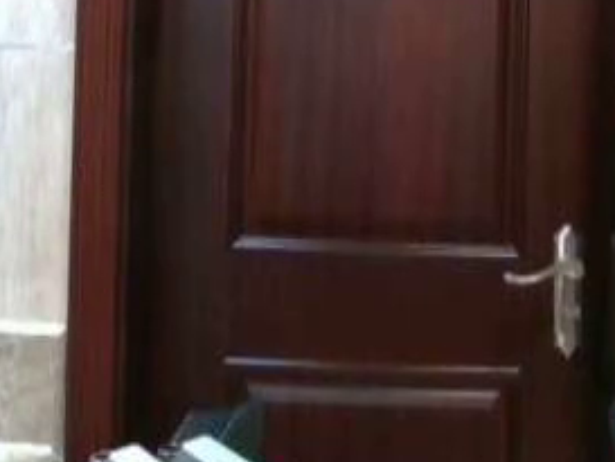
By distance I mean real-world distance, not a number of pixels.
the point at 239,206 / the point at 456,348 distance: 0.360 metres.
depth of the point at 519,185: 1.076 metres.
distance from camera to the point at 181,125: 1.134 metres.
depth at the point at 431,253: 1.095 metres.
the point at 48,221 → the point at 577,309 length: 0.753 metres.
